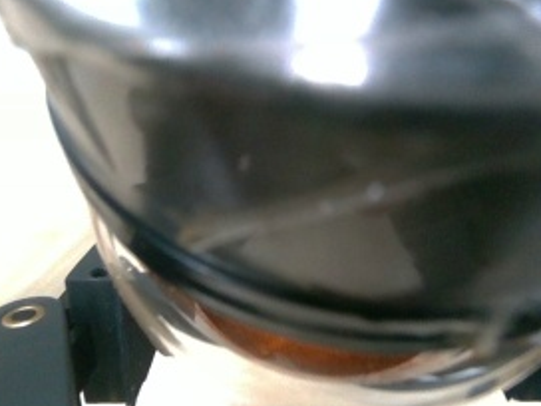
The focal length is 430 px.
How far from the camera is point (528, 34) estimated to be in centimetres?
20.3

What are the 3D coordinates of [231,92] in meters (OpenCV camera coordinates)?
(-0.017, -0.049, 0.189)

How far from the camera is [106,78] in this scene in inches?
7.89

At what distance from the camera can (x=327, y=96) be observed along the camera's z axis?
0.614 ft

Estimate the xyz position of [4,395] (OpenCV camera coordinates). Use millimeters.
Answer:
(-30, 22, 49)

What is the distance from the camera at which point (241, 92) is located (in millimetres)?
189

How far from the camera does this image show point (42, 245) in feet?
0.685

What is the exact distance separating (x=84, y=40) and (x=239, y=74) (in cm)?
8.1

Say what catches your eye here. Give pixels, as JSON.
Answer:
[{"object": "jar", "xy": [341, 205]}]

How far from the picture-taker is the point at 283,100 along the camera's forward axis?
0.616ft

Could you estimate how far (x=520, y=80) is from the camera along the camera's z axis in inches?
7.38

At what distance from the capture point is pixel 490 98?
184mm
